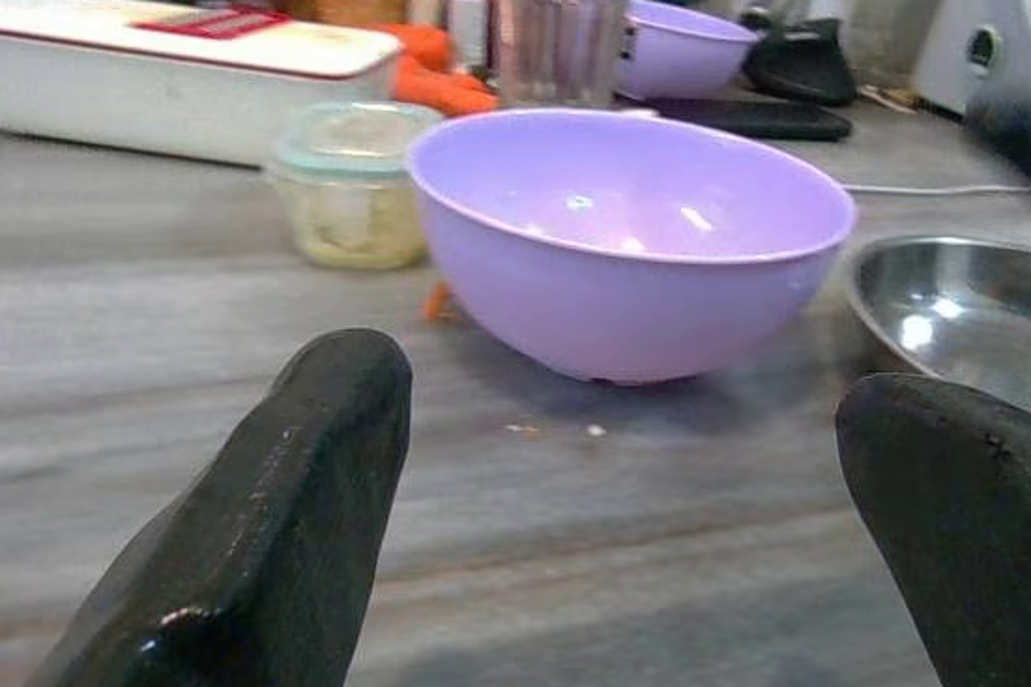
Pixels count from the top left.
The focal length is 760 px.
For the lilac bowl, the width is 11.3 centimetres.
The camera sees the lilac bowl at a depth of 29.5 centimetres.
